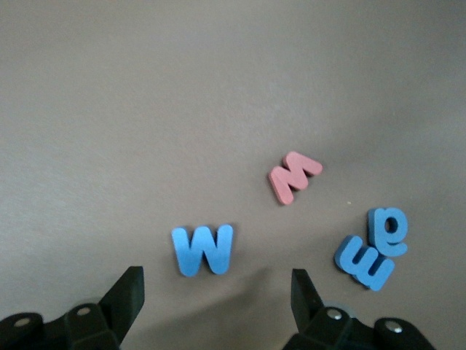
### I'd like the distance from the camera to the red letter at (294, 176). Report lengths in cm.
approximately 18.4 centimetres

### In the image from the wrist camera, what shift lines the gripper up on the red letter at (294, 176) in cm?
4.9 centimetres to the right; 6.1 centimetres up

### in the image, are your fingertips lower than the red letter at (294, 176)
yes

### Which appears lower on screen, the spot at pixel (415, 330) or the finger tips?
the spot at pixel (415, 330)

